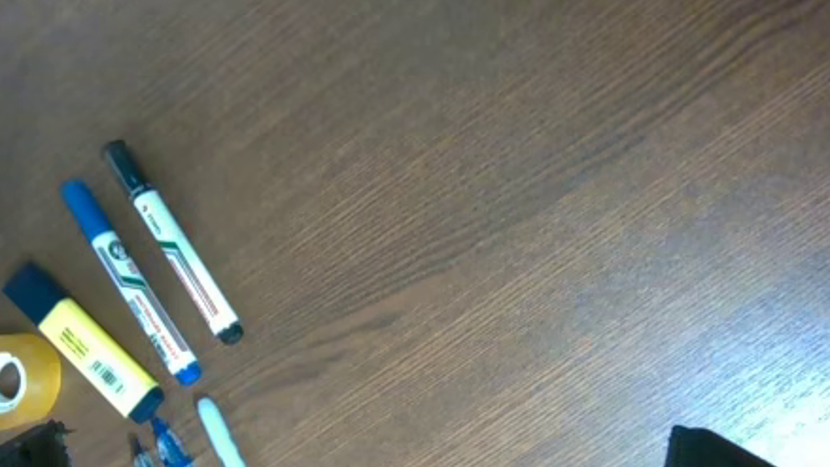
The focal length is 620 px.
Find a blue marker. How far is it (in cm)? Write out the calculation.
Location: (155, 322)
Endpoints: (68, 181), (193, 382)
Span in the image = √((193 - 68)² + (382 - 181)²) = 237 px
Physical span ≈ 14.1 cm
Depth = focal length · physical span / span in the image = 620 · 14.1 / 237 = 36.9 cm
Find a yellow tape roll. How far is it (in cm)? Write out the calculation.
Location: (21, 350)
Endpoints: (8, 335), (8, 428)
Span in the image = 428 - 335 = 93 px
Physical span ≈ 5.4 cm
Depth = focal length · physical span / span in the image = 620 · 5.4 / 93 = 36.0 cm
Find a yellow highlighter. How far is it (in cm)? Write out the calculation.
Location: (108, 367)
Endpoints: (15, 274), (154, 413)
Span in the image = √((154 - 15)² + (413 - 274)²) = 197 px
Physical span ≈ 11.8 cm
Depth = focal length · physical span / span in the image = 620 · 11.8 / 197 = 37.1 cm
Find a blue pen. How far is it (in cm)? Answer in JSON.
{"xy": [176, 462], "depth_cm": 34.8}
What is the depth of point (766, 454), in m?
0.308
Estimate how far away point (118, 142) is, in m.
0.367
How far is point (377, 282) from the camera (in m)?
0.346
